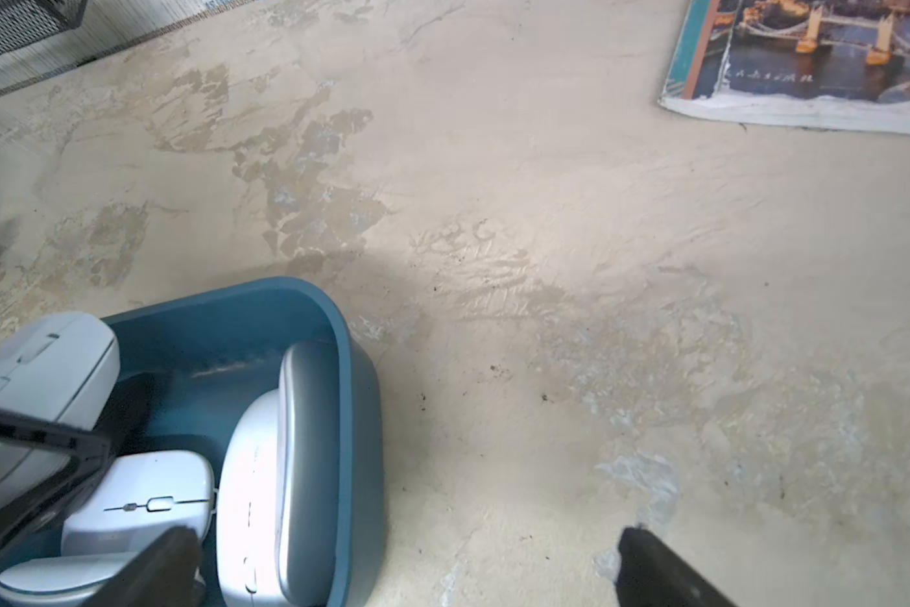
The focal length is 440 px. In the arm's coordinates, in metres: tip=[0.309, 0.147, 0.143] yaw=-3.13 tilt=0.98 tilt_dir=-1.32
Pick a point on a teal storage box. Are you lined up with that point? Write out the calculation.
Teal storage box: pixel (213, 339)
Spot straight below the gripper: (501, 554)
Offset right in the image ≈ -0.162 m
Offset up in the image ≈ 0.107 m
Image right, in the arm's axes = (cos(yaw), sin(yaw)) = (cos(-3.13), sin(-3.13)) = (-1.000, -0.012)
Image up, in the arm's axes = (-sin(yaw), cos(yaw)) = (0.012, -1.000)
Move = offset right × image right + offset up × image up = -0.162 × (-1.000, -0.012) + 0.107 × (0.012, -1.000) = (0.163, -0.105) m
New position = tip + move = (0.309, 0.147) + (0.163, -0.105) = (0.472, 0.042) m
Length of the move = √(0.163² + (-0.105)²) = 0.194 m
Lined up (within 0.02 m)? 0.194 ≥ 0.02, so no
